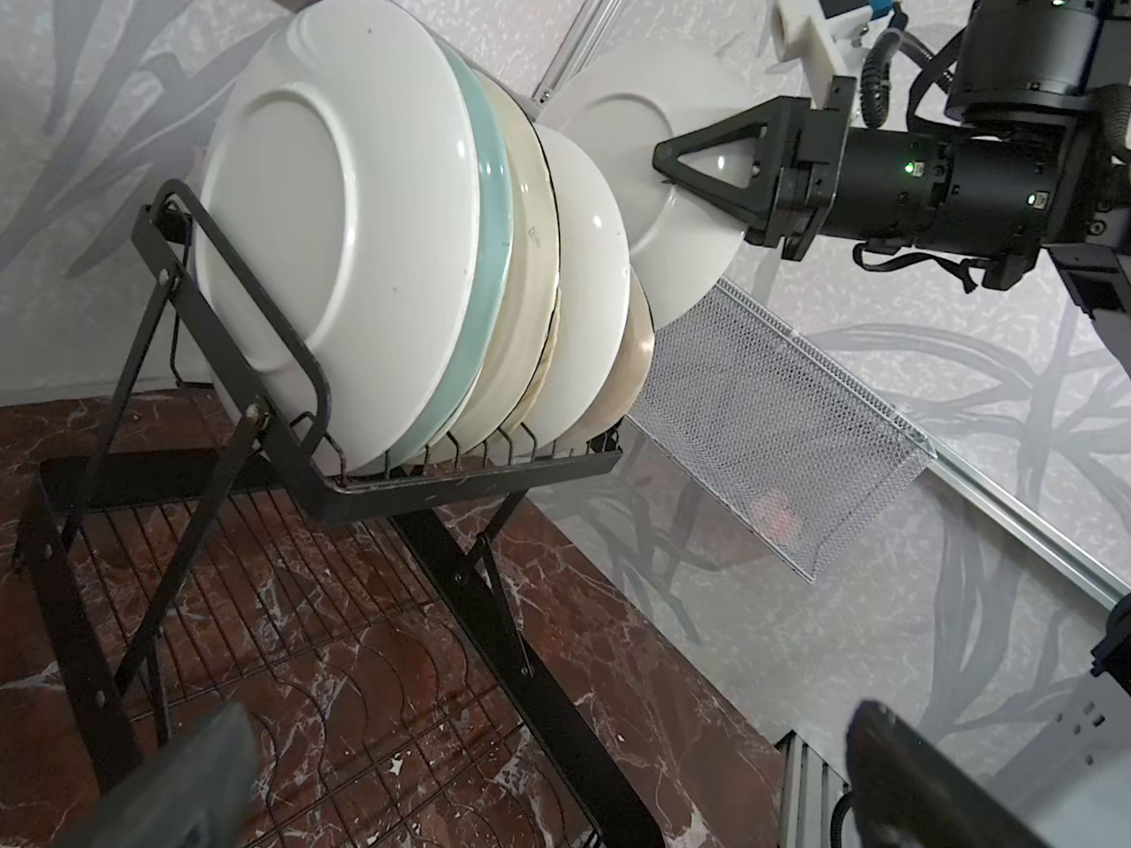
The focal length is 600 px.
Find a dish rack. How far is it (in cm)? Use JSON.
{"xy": [230, 572], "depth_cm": 47.4}
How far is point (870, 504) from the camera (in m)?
0.671
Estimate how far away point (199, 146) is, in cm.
50.7
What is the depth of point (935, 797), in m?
0.072
